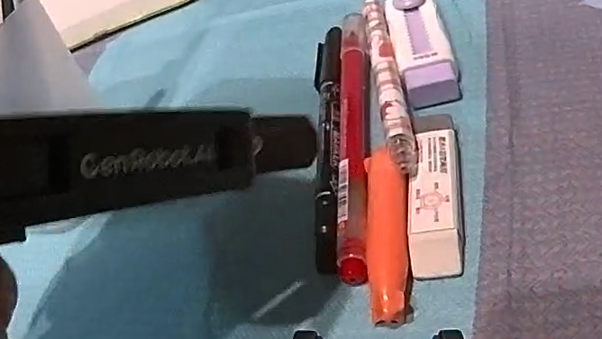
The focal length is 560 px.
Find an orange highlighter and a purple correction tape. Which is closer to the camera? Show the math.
Orange highlighter: pixel (388, 237), depth ~ 16.8 cm
Purple correction tape: pixel (422, 43), depth ~ 22.5 cm
Comparison: 16.8 < 22.5
Closer to the camera: orange highlighter
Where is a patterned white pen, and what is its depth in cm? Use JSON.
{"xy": [386, 84], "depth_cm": 20.8}
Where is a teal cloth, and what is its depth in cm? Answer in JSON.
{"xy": [217, 327], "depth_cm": 17.3}
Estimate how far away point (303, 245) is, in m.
0.188
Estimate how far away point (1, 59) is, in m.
0.174
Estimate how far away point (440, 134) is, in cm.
19.1
